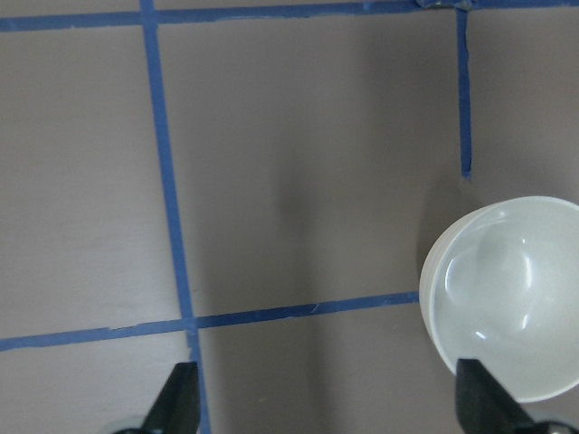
What forward distance along the approach axis separates the fingertips from the bowl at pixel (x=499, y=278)?
[A] 0.069 m
[B] 0.205 m
[C] 0.119 m
B
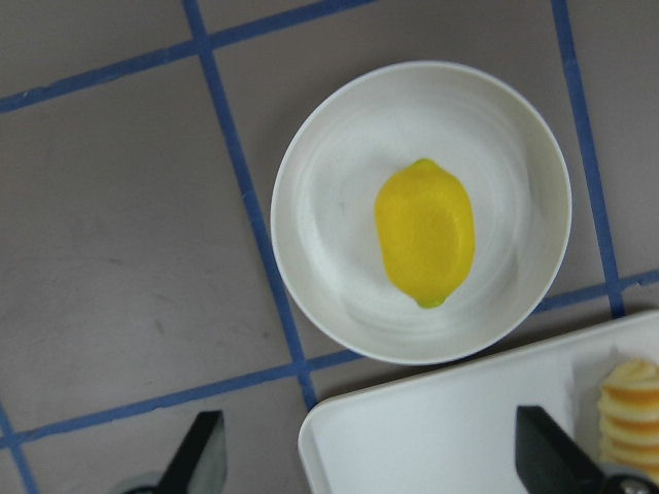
What forward distance along the approach axis separates the fingertips from the bowl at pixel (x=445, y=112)?
[A] 0.370 m
[B] 0.177 m
B
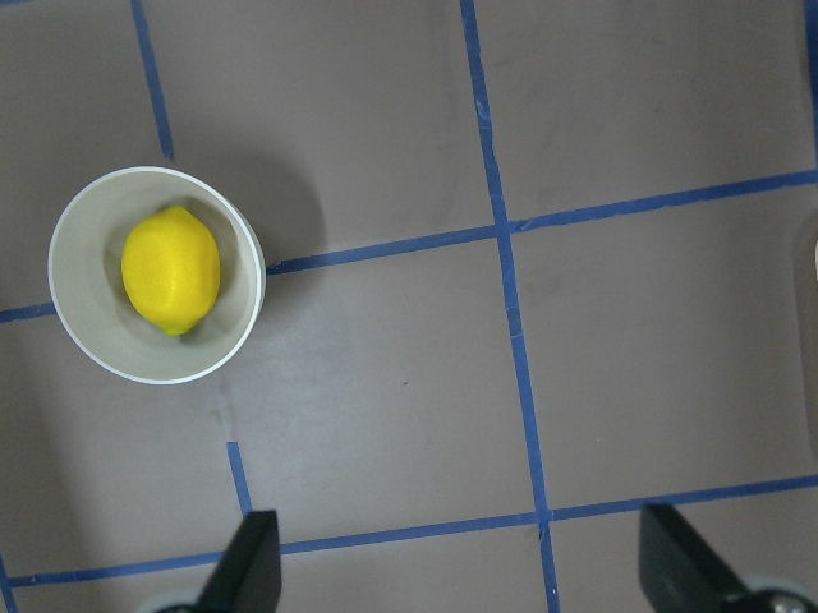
What forward distance along the approach axis separates the fingertips from the bowl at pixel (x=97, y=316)?
[A] 0.545 m
[B] 0.281 m
B
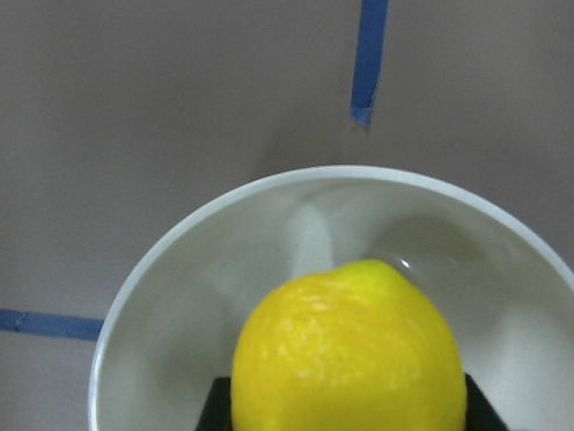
What forward distance along the approach axis separates the fingertips from the bowl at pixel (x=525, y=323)?
[A] 0.059 m
[B] 0.033 m
[C] 0.108 m
B
